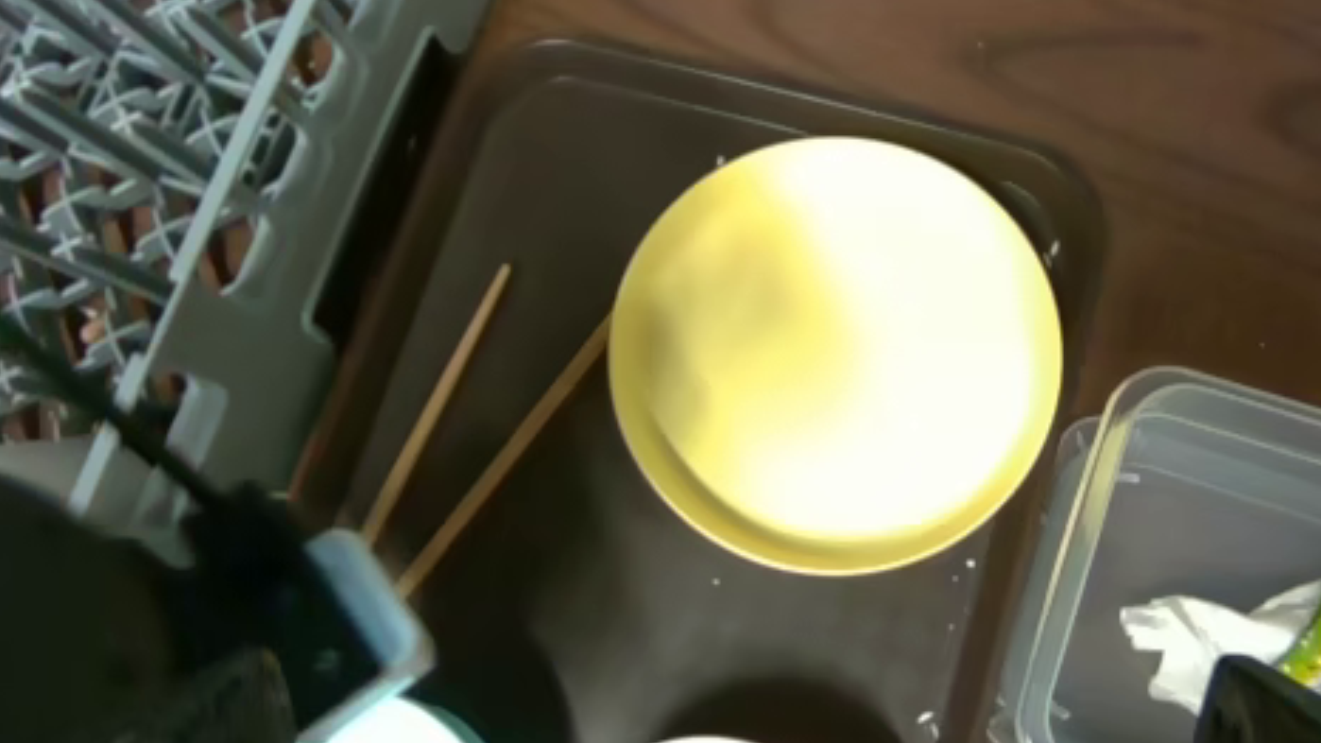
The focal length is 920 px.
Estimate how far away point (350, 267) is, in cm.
41.4
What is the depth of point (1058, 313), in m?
0.40
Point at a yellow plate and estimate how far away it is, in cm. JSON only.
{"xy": [837, 333], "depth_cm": 39.8}
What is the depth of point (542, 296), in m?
0.42
